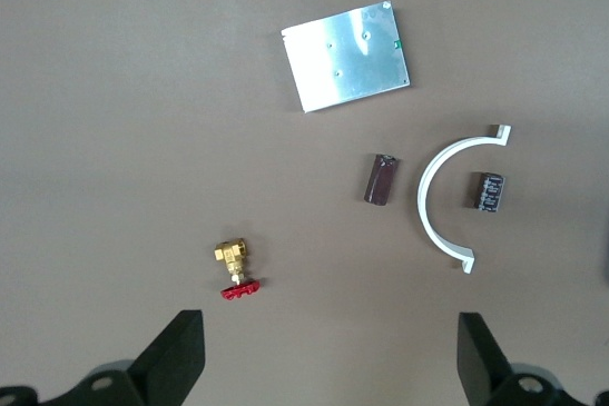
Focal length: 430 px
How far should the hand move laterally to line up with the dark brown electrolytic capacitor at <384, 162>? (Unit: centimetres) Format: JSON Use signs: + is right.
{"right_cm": 4}
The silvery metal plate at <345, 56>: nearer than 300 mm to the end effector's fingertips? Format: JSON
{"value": false}
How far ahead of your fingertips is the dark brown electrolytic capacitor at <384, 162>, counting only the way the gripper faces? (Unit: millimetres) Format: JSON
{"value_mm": 382}
